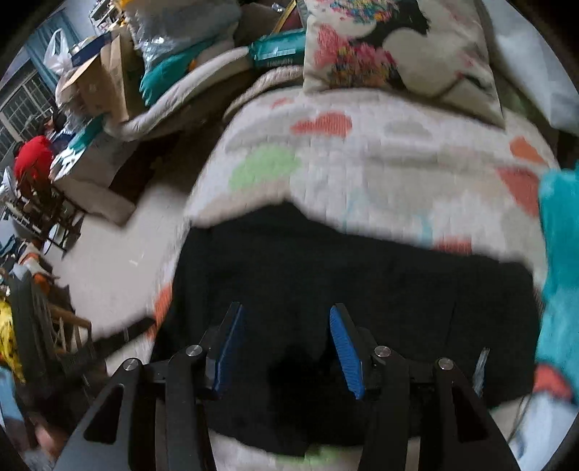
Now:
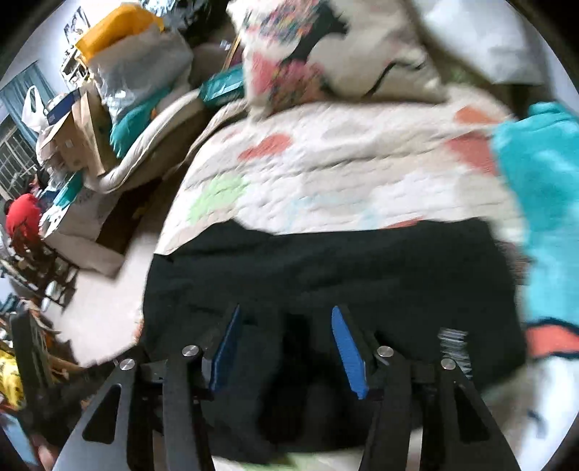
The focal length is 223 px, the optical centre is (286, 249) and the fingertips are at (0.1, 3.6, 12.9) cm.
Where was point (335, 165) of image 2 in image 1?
[396, 163]
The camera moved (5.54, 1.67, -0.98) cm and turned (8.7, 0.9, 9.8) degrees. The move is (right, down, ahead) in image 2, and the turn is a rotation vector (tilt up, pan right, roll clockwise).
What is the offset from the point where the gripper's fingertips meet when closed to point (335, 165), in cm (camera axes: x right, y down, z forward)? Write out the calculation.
Same point in image 1: (396, 163)
Lens distortion: too large to triangulate
Estimated depth ≈ 27.1 cm
Right of the camera ≈ 6.4 cm
Down from the camera ≈ -10.9 cm
Offset = (right, down, depth) - fingertips = (6.4, -10.9, 27.1) - (0.1, 3.6, 12.9) = (6.3, -14.5, 14.2) cm
Between the fingers? no
